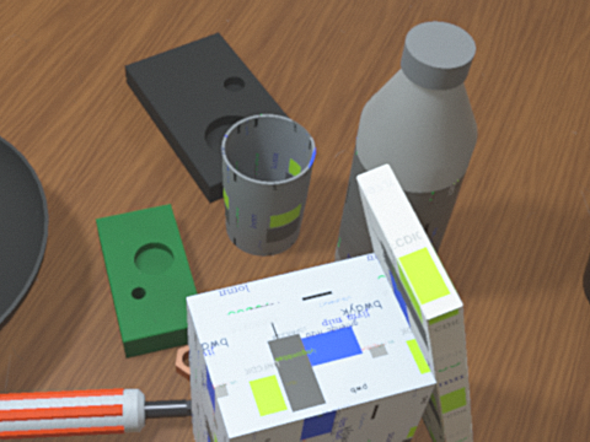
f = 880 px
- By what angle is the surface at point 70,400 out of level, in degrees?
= 7
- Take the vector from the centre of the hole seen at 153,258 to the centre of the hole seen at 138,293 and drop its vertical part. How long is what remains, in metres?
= 0.024
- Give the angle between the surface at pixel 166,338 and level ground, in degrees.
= 89
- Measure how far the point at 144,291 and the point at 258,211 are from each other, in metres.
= 0.076
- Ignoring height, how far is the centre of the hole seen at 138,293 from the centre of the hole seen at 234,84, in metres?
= 0.173
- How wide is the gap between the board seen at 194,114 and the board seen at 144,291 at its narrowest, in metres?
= 0.027
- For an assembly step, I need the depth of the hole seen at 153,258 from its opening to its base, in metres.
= 0.006
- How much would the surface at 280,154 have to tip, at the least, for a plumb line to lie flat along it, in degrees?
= 2
